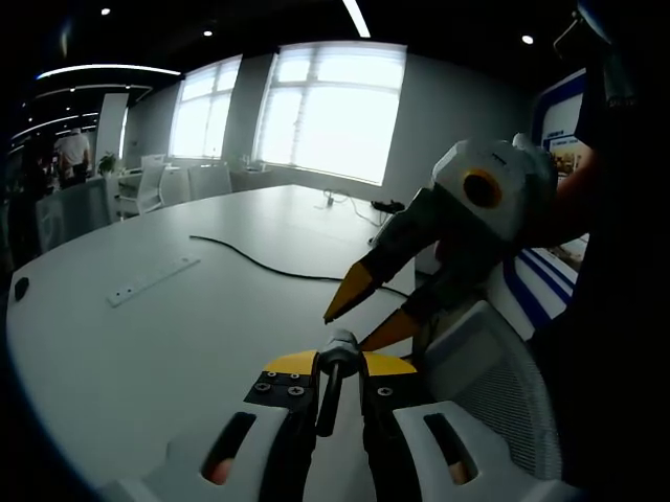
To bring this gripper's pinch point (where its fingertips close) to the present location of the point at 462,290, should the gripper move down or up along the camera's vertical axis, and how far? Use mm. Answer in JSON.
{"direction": "up", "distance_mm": 32}

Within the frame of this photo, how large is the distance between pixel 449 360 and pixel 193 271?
0.601 metres

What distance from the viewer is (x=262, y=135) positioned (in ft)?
8.656

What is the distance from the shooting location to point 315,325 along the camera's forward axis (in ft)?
1.363

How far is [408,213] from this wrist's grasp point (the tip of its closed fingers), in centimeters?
11.7

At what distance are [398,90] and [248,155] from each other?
7.097ft

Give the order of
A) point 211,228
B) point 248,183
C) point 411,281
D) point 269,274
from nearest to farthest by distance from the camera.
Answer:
point 269,274 < point 411,281 < point 211,228 < point 248,183

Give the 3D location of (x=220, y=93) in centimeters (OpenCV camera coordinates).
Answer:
(-202.4, -273.4, 263.3)

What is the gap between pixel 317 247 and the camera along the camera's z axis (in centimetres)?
77.6

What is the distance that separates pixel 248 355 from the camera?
12.24 inches

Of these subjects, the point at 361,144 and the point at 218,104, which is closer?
the point at 361,144

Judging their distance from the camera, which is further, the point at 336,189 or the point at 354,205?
the point at 336,189

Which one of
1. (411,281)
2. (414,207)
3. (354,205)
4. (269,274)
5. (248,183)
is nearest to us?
(414,207)

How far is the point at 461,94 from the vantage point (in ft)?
5.109

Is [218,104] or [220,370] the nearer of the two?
[220,370]

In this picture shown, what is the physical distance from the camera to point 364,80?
76.02 inches

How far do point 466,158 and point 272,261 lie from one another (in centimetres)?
57.5

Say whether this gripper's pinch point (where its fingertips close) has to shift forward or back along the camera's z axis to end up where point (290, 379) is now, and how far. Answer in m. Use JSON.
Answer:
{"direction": "back", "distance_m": 0.034}

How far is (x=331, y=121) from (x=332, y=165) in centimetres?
54.4

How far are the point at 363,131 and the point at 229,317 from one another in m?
2.365

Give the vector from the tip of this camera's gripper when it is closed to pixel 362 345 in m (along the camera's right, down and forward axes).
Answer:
(0.013, 0.005, 0.027)

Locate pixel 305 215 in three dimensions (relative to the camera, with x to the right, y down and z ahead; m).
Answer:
(-0.175, -0.196, 1.130)

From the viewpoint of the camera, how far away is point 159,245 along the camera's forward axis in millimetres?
543

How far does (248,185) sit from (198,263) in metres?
2.327

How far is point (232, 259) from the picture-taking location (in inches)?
22.65

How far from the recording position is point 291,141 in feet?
8.253

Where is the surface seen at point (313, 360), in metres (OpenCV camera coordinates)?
(-0.013, 0.053, 0.100)
